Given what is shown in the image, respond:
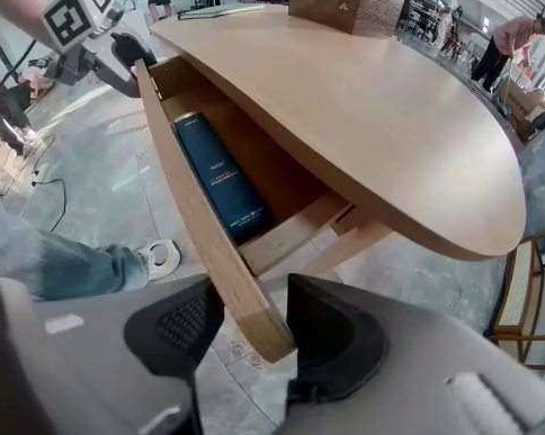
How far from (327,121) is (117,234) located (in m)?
0.694

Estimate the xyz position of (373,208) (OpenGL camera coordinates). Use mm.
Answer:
(46, 3, -72)

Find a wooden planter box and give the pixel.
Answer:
(345,3)

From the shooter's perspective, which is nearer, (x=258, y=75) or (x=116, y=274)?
(x=258, y=75)

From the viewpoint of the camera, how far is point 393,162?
0.074 metres

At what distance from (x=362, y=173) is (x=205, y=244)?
83mm

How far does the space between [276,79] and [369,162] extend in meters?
0.085

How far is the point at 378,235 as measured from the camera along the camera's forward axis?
0.167 metres

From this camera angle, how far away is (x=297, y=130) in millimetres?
76

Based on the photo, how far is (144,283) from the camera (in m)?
0.398

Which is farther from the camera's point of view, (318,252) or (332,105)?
(318,252)

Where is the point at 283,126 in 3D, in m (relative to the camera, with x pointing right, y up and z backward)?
(0.006, 0.046, -0.078)

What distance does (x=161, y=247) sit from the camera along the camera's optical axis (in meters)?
0.447

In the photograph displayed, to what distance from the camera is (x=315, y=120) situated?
8.0 cm

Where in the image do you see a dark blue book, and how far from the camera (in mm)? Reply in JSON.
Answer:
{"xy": [222, 177], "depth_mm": 131}

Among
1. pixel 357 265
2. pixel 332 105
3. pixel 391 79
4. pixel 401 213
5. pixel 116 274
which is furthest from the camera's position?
pixel 357 265

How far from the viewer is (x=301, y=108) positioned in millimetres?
83

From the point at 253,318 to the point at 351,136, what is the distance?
0.333 ft

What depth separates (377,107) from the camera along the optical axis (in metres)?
0.091
